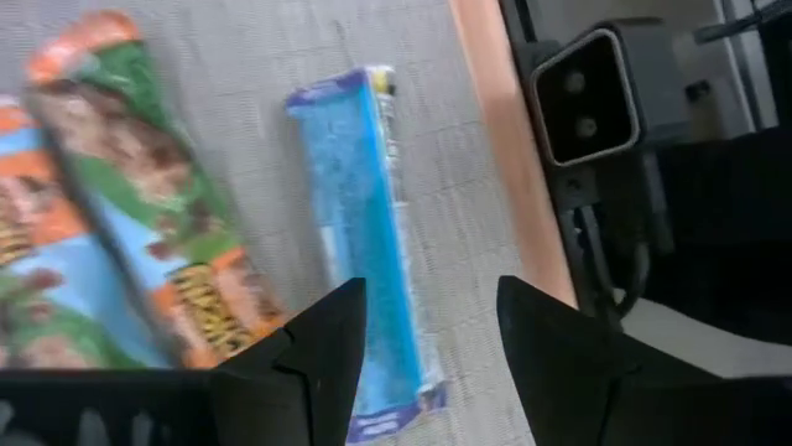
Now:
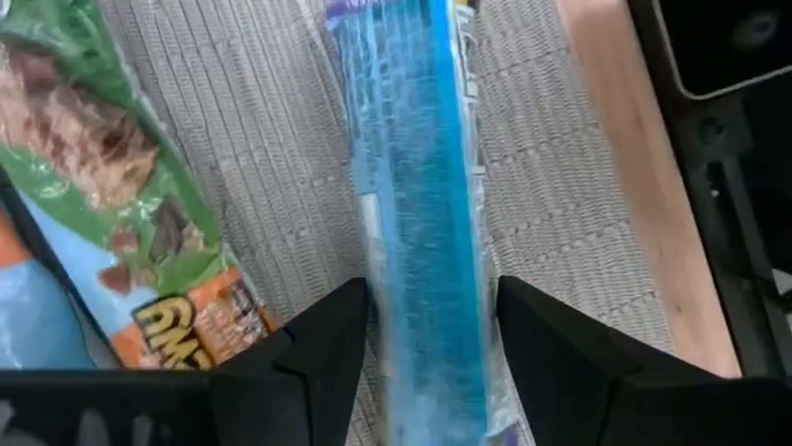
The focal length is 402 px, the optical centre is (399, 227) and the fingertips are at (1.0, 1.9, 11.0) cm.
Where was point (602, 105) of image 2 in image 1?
[501, 163]
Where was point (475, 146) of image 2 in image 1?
[399, 189]
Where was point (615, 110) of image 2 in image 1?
[510, 167]
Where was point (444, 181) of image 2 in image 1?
[376, 217]
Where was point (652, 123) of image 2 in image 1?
[536, 178]
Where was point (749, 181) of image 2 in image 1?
[600, 224]
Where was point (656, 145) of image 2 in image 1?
[538, 194]
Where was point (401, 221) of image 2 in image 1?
[349, 243]
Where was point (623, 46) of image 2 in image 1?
[519, 123]
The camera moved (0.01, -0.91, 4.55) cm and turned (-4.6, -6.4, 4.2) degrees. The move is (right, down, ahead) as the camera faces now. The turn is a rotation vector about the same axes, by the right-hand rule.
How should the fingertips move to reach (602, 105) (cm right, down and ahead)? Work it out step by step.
In image 1: (501, 163)
Lens distortion: small
Corrected for the turn = (501, 163) rotated by (4.6, 6.4, -4.2) degrees = (546, 117)
Disparity in x = 546 − 602 = -56 px
Pixels from centre = 546 − 399 = 147 px
Depth = (focal length × move right − pixels from centre × move ahead) / disparity = (402 × 0.01 − 147 × 4.55) / (-56) = (4.02 − 668.85) / (-56) = -664.83 / (-56) = 11.9 cm
Right of the camera = (x − centre x) × depth / focal length = (602 − 399) × 11.9 / 402 = 6.0 cm
Down from the camera = (y − centre y) × depth / focal length = (105 − 227) × 11.9 / 402 = -3.6 cm
Offset = (right, down, depth) − fingertips = (6.0, -3.6, 11.9) − (1.0, 1.9, 11.0) = (5.0, -5.5, 0.9) cm
Would closing now pinch that exact spot? no
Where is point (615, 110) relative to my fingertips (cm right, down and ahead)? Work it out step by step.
In image 1: (510, 167)
Lens distortion: small
Corrected for the turn = (510, 167) rotated by (4.6, 6.4, -4.2) degrees = (556, 120)
Disparity in x = 556 − 615 = -59 px
Pixels from centre = 556 − 399 = 157 px
Depth = (focal length × move right − pixels from centre × move ahead) / disparity = (402 × 0.01 − 157 × 4.55) / (-59) = (4.02 − 714.35) / (-59) = -710.33 / (-59) = 12.0 cm
Right of the camera = (x − centre x) × depth / focal length = (615 − 399) × 12.0 / 402 = 6.4 cm
Down from the camera = (y − centre y) × depth / focal length = (110 − 227) × 12.0 / 402 = -3.5 cm
Offset = (right, down, depth) − fingertips = (6.4, -3.5, 12.0) − (1.0, 1.9, 11.0) = (5.4, -5.4, 1.0) cm
Would closing now pinch that exact spot? no
